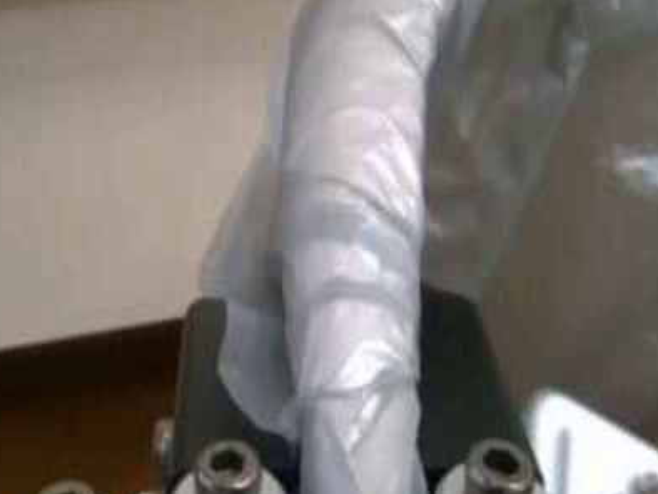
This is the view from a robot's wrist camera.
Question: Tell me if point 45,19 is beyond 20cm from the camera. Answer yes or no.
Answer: Yes

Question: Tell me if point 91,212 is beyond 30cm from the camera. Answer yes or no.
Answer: Yes

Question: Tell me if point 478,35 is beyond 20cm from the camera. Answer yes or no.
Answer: No

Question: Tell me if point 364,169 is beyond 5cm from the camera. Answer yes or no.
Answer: Yes

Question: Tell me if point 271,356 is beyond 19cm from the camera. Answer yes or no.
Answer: No

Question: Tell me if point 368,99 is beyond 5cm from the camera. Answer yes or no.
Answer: Yes

